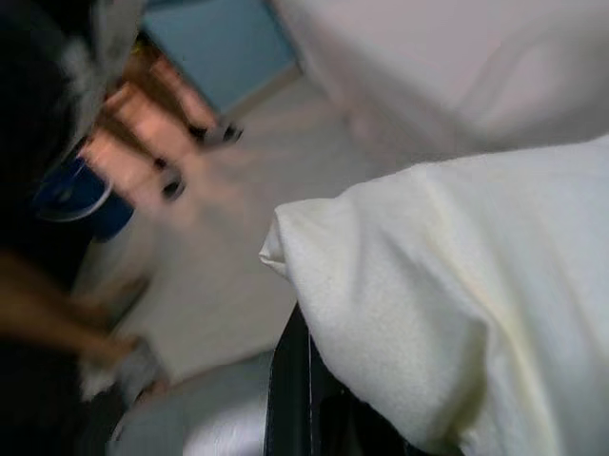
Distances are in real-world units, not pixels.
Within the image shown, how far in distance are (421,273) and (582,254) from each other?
26 millimetres

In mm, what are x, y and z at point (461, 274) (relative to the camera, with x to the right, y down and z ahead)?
(25, 8, 61)

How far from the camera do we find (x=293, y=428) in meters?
0.06

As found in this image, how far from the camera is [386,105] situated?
1.398 feet

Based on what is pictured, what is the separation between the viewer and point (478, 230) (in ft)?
0.21

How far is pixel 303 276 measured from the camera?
2.65 inches

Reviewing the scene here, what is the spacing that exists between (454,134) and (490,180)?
24.7cm

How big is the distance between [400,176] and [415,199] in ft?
0.03

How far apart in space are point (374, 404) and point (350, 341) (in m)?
0.01

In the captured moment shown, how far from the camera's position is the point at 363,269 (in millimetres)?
64

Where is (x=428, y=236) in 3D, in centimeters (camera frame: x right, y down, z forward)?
(2.1, 0.2, 6.6)

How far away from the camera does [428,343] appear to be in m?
0.06

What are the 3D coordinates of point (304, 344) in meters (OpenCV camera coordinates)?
(0.000, 0.022, 0.070)

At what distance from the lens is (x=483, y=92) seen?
293 millimetres

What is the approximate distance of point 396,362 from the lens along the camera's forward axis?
57 millimetres

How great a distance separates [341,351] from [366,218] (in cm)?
2.5

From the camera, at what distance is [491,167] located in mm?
77

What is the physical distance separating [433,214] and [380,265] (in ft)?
0.05
